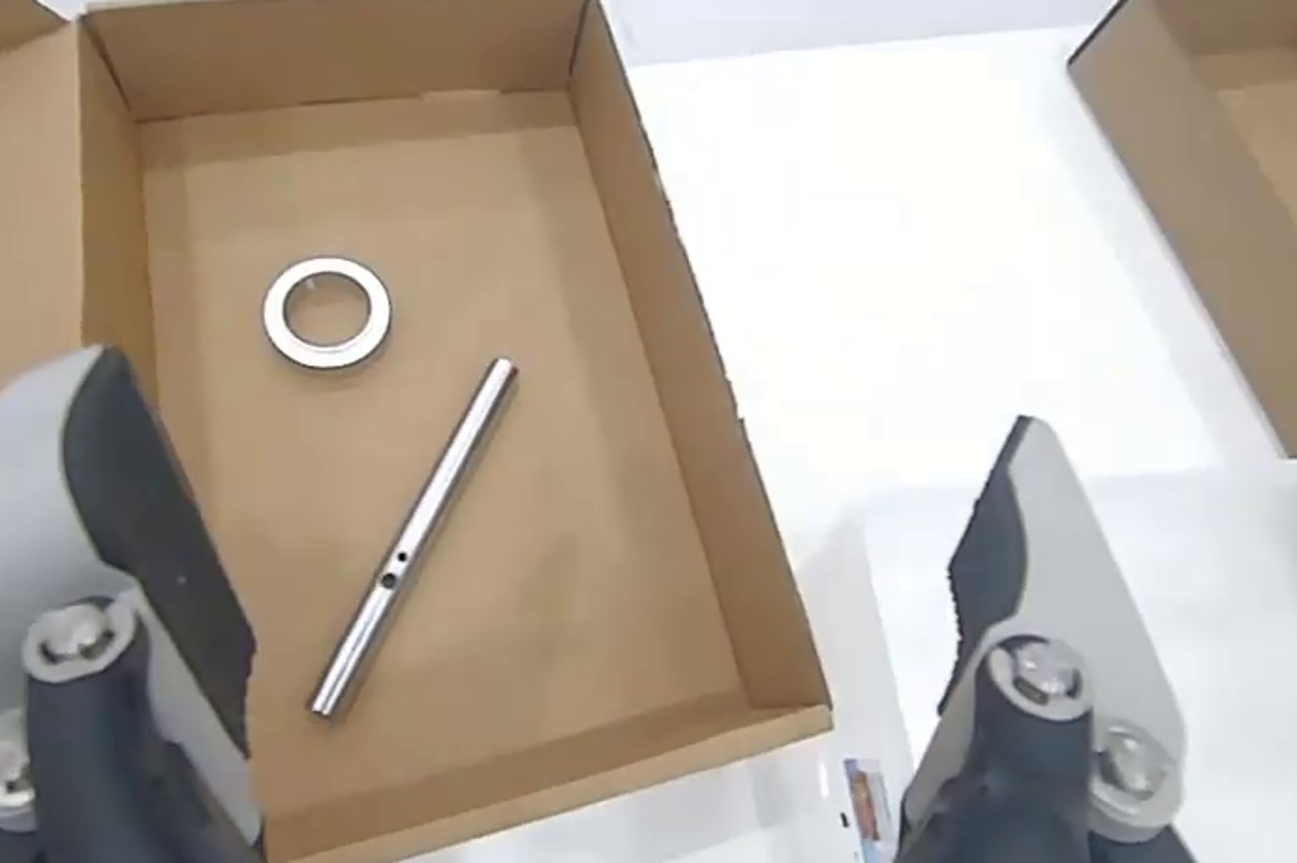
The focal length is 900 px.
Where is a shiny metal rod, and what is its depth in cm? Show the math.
Position in the image: (492, 391)
Opposite edges: (319, 716), (509, 360)
Span in pixels = √((509 - 319)² + (716 - 360)²) = 404 px
True span ≈ 15.9 cm
Distance = focal length · true span / span in pixels = 900 · 15.9 / 404 = 35.4 cm
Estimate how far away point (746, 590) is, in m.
0.333
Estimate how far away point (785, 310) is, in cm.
42.6
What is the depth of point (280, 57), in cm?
39.9
